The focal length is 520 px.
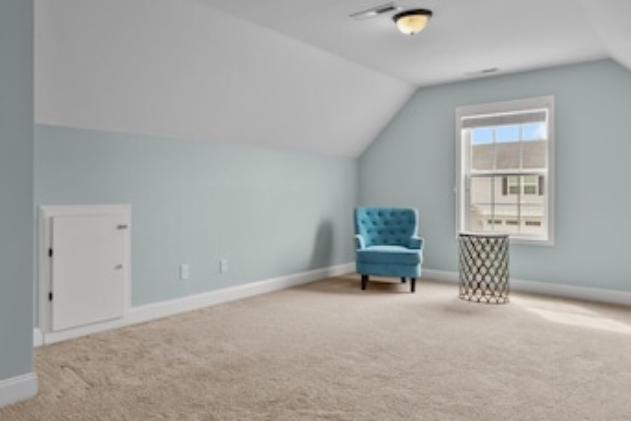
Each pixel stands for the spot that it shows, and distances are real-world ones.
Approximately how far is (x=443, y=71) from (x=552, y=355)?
3312 millimetres

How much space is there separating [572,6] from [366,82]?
2.25m

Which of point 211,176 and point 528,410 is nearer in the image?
point 528,410

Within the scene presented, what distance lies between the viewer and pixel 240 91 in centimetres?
477

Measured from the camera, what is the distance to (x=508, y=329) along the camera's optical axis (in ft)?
14.9

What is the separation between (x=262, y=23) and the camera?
4201 millimetres

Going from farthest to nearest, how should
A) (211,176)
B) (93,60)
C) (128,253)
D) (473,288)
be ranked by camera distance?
1. (473,288)
2. (211,176)
3. (128,253)
4. (93,60)

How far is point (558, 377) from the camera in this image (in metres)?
3.42

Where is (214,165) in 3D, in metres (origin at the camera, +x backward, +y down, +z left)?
(-5.12, -0.46, 1.04)

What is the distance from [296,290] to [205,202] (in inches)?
62.3

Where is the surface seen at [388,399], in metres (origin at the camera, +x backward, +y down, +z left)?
(-2.91, 1.01, -0.36)

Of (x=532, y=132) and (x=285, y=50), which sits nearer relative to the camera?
(x=285, y=50)

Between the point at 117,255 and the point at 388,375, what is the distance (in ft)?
7.46

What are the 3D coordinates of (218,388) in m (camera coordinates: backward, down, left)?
(-2.90, 1.01, 0.56)

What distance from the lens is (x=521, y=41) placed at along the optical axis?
16.5 feet

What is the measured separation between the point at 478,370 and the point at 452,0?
2.52 metres

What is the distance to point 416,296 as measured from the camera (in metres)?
5.77

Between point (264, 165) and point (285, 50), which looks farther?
point (264, 165)

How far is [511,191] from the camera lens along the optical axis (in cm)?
636

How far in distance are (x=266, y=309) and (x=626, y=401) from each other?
2.77 metres

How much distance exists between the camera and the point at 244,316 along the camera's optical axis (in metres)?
4.60

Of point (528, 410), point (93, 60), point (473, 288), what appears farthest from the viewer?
point (473, 288)

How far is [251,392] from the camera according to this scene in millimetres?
2882
